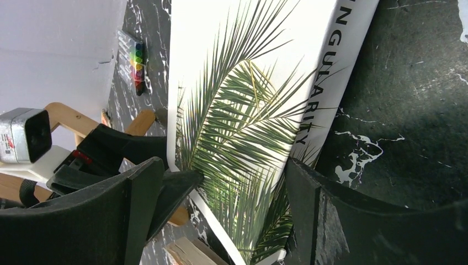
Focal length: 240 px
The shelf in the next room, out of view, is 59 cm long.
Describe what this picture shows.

A black gripper reaches toward a white box-like or book-like object with green palm leaves on it, resting on a dark surface with white marks.

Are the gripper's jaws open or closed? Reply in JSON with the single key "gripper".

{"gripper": "open"}

how far left or right do the fingers have to go to be in line with the spot at (248, 110)
[meters]

0.018 m to the right

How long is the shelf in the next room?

The shelf in the next room is 59 cm long.

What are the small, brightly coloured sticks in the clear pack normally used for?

They look like markers or crayons, which are normally used for drawing and colouring.

How far in front of the tool tip does the spot at (248, 110) sit along the gripper's pointing direction, ignoring sideways offset, in meters?

0.032 m

